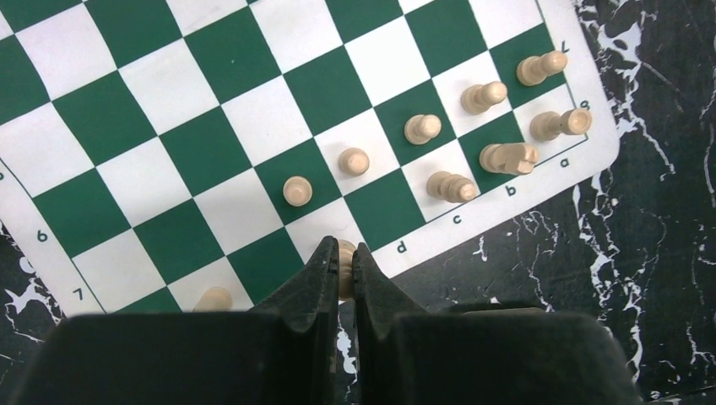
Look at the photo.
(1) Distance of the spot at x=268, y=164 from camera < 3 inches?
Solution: No
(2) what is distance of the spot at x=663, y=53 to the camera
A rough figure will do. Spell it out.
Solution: Nine inches
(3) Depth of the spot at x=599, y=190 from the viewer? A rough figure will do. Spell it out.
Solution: Nine inches
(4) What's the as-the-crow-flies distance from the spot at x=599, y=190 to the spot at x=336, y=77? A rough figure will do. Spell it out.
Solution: Seven inches
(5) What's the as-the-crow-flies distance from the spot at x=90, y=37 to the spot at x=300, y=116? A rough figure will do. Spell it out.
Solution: Four inches
